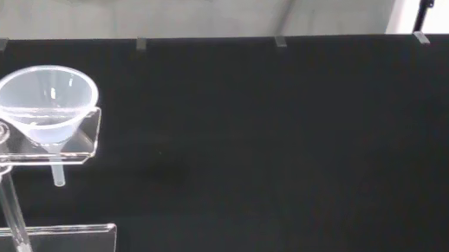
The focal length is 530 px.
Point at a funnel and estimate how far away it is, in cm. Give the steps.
Pixel: (45, 101)
Opposite edges: (14, 71), (78, 125)
Apparent span = √((78 - 14)² + (125 - 71)²) = 84 px
True span ≈ 7.6 cm
Distance from the camera = focal length · true span / apparent span = 530 · 7.6 / 84 = 48.0 cm
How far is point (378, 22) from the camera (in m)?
1.181
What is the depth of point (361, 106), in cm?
86.1
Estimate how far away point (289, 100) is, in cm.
87.3
